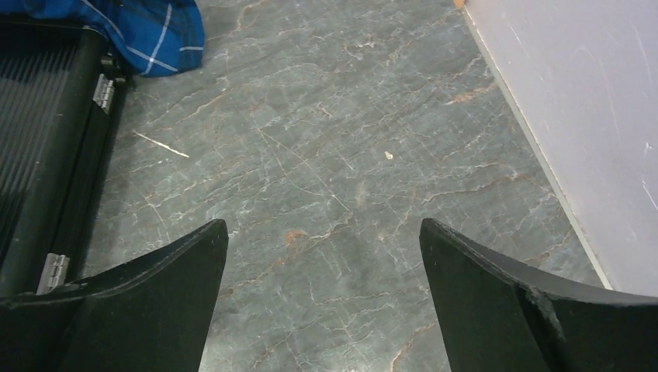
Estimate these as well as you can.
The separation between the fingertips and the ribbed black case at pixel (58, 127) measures 10.0 in.
